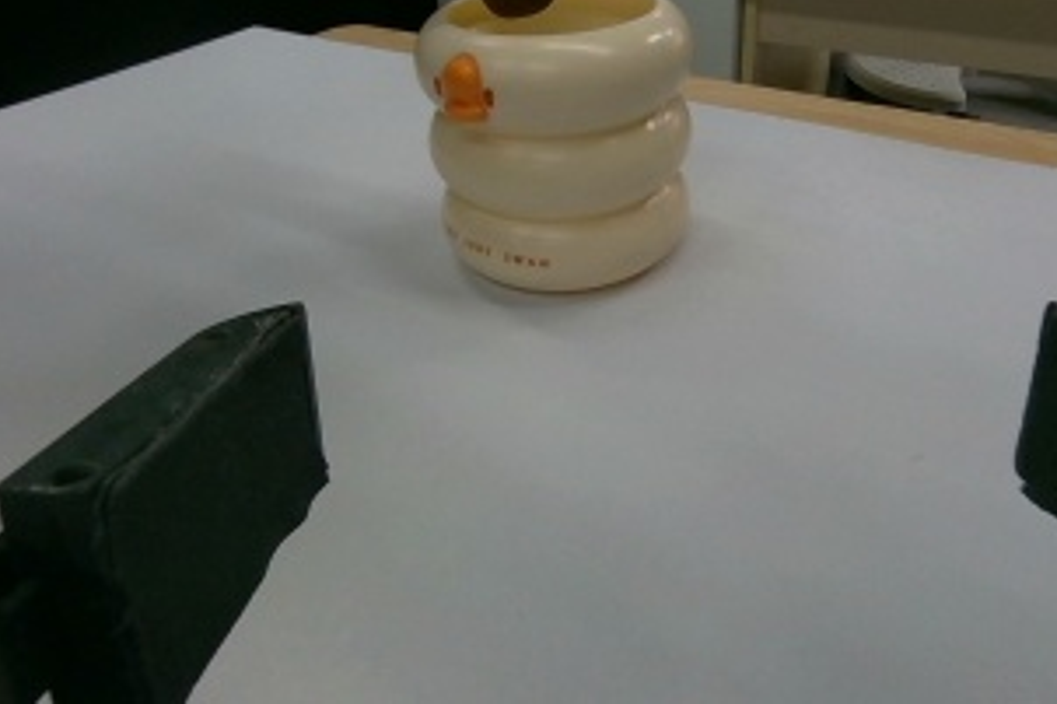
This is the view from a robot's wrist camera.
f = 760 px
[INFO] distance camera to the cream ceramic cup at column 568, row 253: 11.1 inches
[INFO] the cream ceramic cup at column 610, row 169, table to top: 2.5 inches
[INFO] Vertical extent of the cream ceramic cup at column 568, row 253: 1.2 inches
